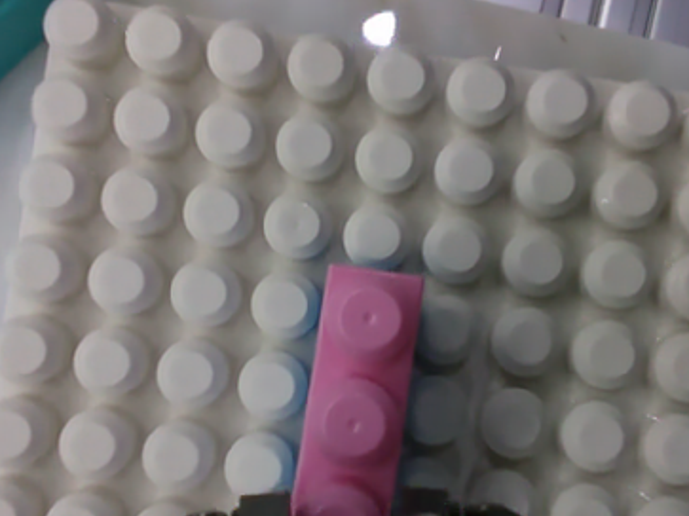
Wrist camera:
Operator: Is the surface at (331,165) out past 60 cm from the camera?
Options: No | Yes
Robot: No
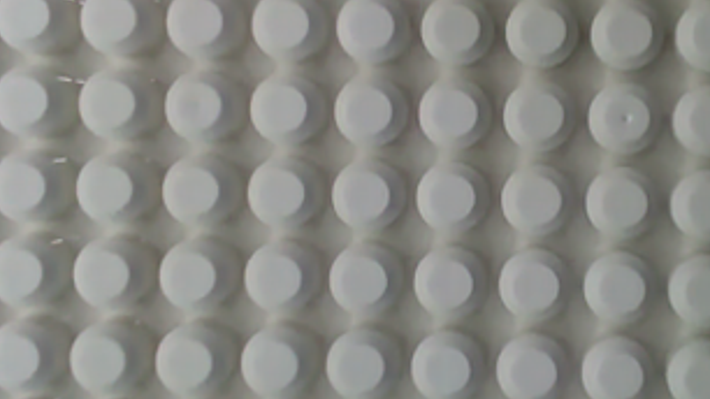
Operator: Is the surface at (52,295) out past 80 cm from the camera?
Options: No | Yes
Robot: No
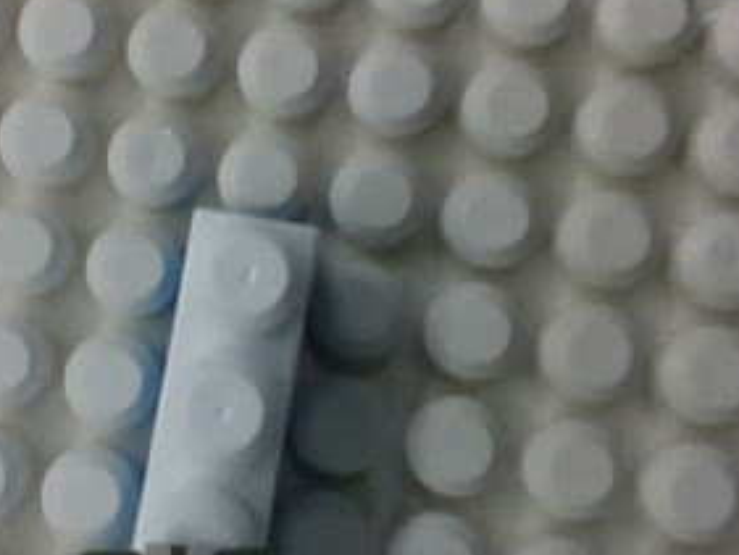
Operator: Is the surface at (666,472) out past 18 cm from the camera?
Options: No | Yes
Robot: Yes
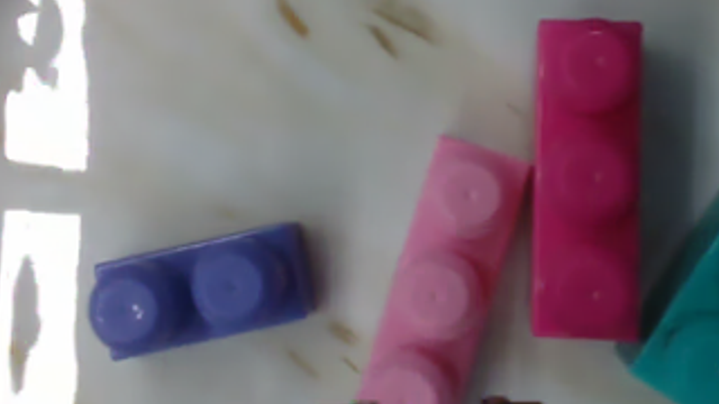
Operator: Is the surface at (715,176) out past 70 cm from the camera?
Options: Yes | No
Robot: No
